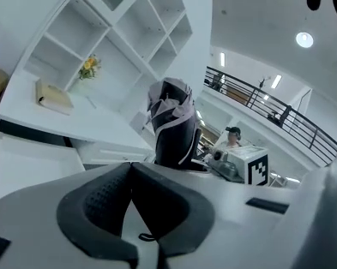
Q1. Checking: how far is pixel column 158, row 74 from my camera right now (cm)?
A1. ~123.9 cm

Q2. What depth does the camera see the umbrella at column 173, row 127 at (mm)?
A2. ~214 mm

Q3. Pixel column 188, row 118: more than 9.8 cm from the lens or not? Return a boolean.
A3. true

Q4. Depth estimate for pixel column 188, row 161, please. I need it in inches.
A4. ~9.6 in

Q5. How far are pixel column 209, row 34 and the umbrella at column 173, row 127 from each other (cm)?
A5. ~258.7 cm

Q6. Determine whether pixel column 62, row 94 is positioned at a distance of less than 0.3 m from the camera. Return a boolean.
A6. false

